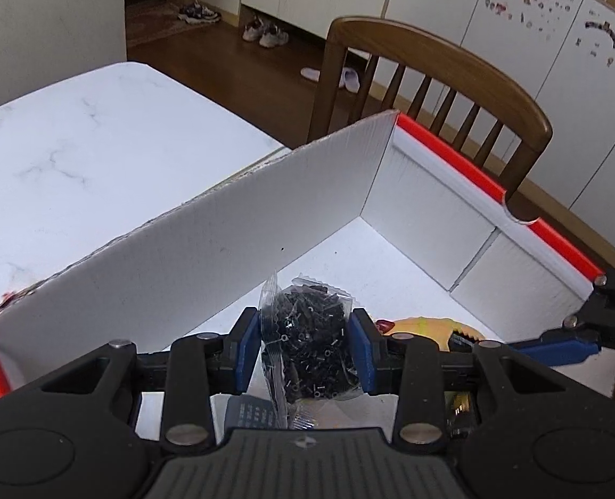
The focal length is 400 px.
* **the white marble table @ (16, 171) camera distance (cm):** 30
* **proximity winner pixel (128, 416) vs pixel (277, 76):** pixel (128, 416)
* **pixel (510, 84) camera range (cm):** 57
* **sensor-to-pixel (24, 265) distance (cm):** 25
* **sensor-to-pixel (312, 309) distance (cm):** 15
